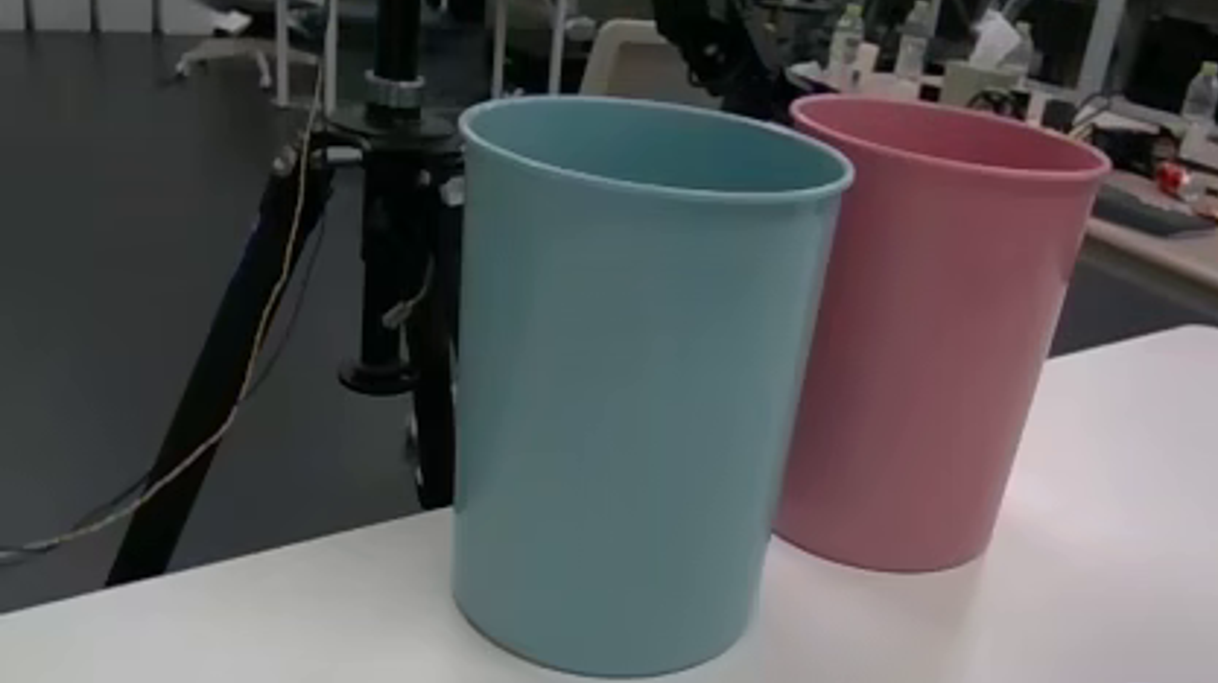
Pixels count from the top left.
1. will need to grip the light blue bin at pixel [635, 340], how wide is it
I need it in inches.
approximately 5.6 inches
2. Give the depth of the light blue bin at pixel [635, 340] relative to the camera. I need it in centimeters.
approximately 43.1 centimeters
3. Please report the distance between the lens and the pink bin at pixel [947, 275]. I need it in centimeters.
approximately 53.8 centimeters
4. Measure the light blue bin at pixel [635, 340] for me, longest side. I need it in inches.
approximately 10.4 inches
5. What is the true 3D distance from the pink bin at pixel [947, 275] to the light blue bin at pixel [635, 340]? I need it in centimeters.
approximately 18.1 centimeters
